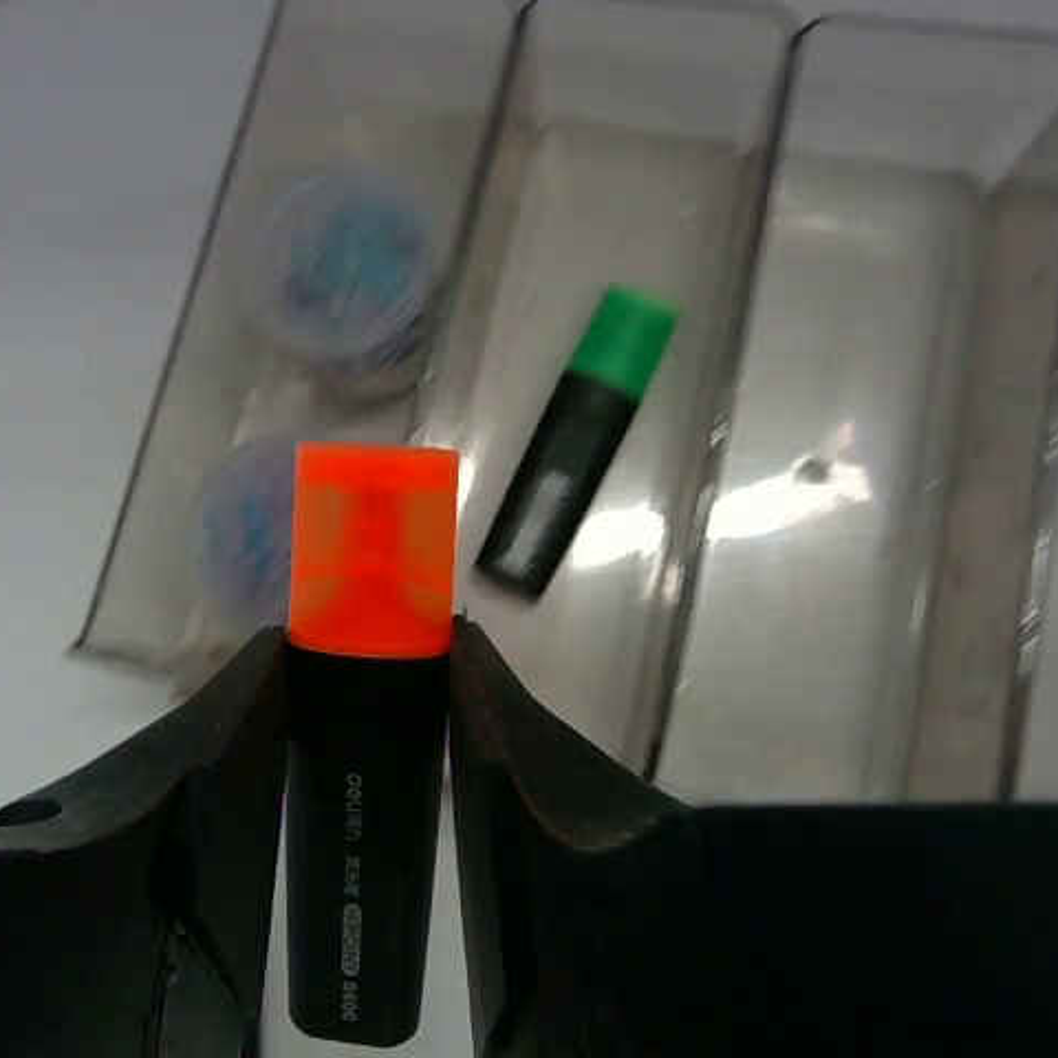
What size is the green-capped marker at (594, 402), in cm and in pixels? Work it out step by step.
True size ≈ 10.3 cm
Edges: (503, 584), (647, 297)
Size in pixels = √((647 − 503)² + (584 − 297)²) = 321 px
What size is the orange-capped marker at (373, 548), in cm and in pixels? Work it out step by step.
True size ≈ 3.2 cm
Edges: (369, 654), (378, 445)
Size in pixels = √((378 − 369)² + (654 − 445)²) = 209 px
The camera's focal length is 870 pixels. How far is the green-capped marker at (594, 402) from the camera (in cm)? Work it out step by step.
Distance = focal length × true size ÷ size in pixels = 870 × 10.3 ÷ 321 = 27.9 cm
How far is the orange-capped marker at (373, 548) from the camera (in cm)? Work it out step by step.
Distance = focal length × true size ÷ size in pixels = 870 × 3.2 ÷ 209 = 13.3 cm
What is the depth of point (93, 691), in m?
0.302
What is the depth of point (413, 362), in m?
0.281
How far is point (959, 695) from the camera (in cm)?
23.7
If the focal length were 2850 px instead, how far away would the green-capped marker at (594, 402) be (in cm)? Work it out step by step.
Distance = focal length × true size ÷ size in pixels = 2850 × 10.3 ÷ 321 = 91.4 cm
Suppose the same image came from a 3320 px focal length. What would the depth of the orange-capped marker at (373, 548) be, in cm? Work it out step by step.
Distance = focal length × true size ÷ size in pixels = 3320 × 3.2 ÷ 209 = 50.8 cm
